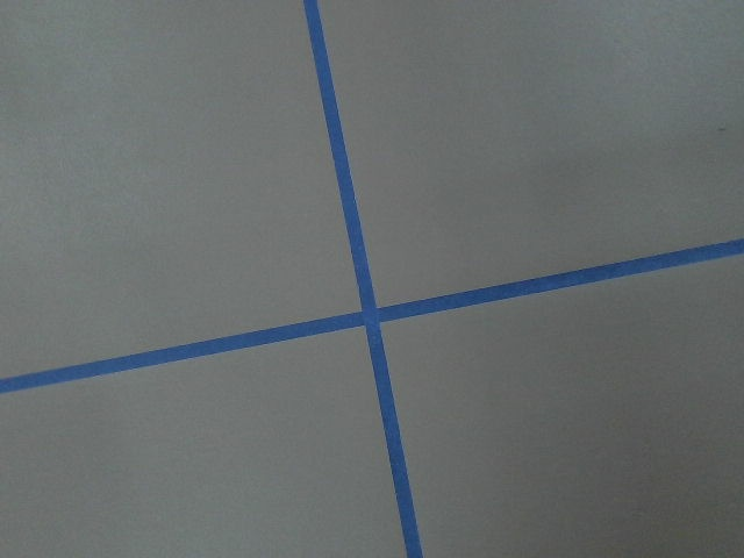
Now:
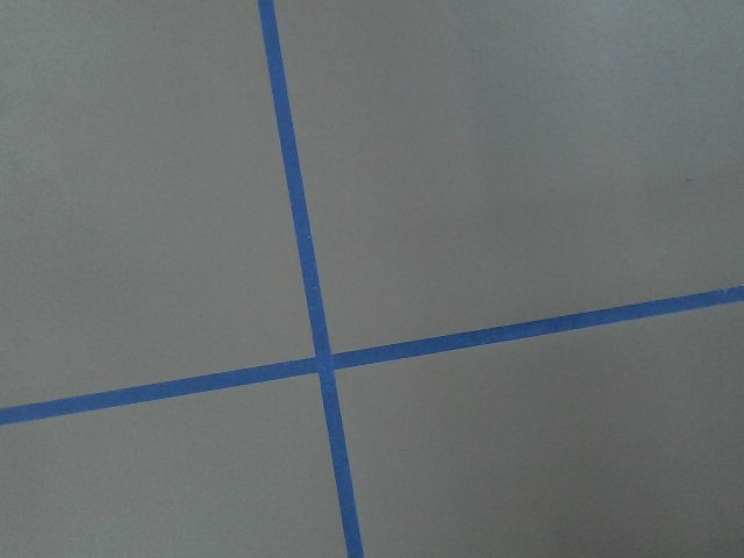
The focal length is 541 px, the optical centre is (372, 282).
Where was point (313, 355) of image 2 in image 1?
[360, 309]
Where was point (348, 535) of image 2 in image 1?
[397, 477]
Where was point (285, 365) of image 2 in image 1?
[334, 319]
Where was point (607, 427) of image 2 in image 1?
[649, 373]
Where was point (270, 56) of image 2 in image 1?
[314, 42]
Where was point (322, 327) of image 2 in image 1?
[367, 283]
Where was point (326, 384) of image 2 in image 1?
[372, 336]
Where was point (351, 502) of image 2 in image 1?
[399, 447]
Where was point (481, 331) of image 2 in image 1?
[519, 283]
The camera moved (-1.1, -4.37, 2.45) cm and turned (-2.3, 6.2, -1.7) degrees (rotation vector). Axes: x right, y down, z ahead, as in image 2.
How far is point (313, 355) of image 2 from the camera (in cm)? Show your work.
Same point in image 1: (360, 309)
Lens distortion: small
Corrected for the turn = (360, 309) rotated by (2.3, -6.2, 1.7) degrees = (301, 286)
Shift in y = 286 - 355 = -69 px
Pixels from centre = 286 - 282 = 4 px
Depth = (focal length * move down - pixels from centre * move ahead) / shift = (541 * (-4.37) - 4 * 2.45) / (-69) = (-2364.17 - 9.8) / (-69) = -2373.97 / (-69) = 34.4 cm
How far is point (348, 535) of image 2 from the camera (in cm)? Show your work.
Same point in image 1: (397, 477)
Lens distortion: small
Corrected for the turn = (397, 477) rotated by (2.3, -6.2, 1.7) degrees = (333, 453)
Shift in y = 453 - 535 = -82 px
Pixels from centre = 453 - 282 = 171 px
Depth = (focal length * move down - pixels from centre * move ahead) / shift = (541 * (-4.37) - 171 * 2.45) / (-82) = (-2364.17 - 418.95) / (-82) = -2783.12 / (-82) = 33.9 cm
